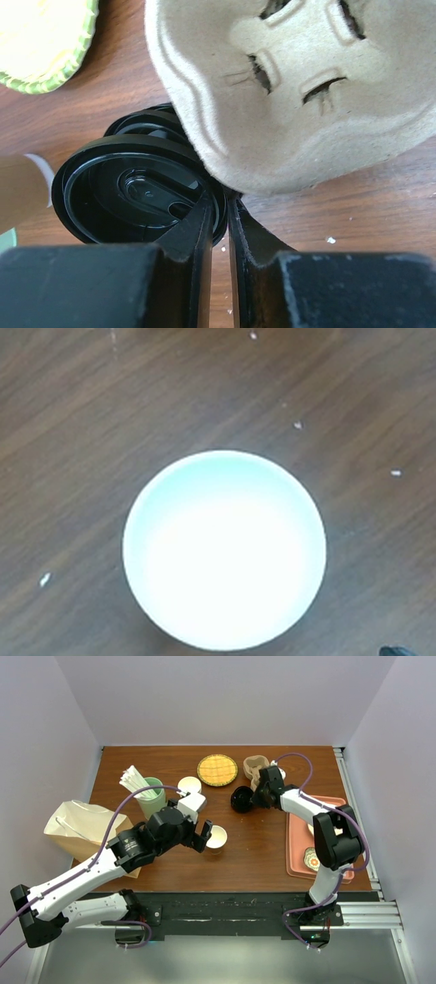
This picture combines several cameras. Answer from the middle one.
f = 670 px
**Question:** Estimate the paper cup @ column 224, row 549's real width, not how big it looks in the image.
**Answer:** That'd be about 8.8 centimetres.

**Question:** What depth does the camera see the paper cup @ column 224, row 549 at?
**Answer:** Maybe 30.1 centimetres.

